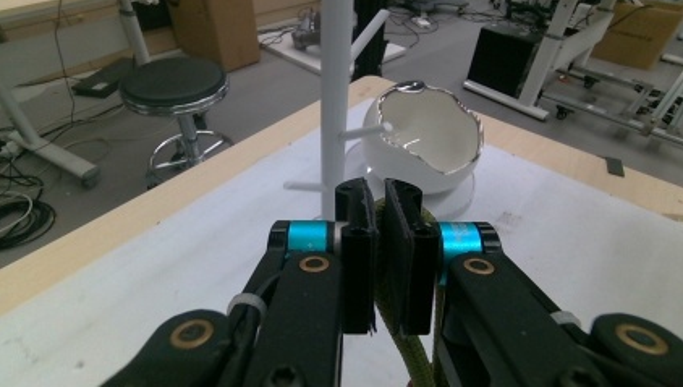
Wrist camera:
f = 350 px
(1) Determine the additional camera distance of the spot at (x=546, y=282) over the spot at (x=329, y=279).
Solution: 280 mm
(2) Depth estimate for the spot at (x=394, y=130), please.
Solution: 426 mm
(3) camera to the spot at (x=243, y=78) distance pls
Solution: 2102 mm
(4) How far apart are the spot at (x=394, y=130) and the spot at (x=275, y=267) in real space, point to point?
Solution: 369 mm
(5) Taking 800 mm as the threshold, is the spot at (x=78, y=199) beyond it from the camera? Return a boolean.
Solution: true
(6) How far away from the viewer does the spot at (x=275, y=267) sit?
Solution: 78 mm
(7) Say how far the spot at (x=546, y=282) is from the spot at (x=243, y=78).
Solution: 2076 mm
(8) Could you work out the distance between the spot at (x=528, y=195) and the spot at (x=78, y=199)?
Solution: 1499 mm
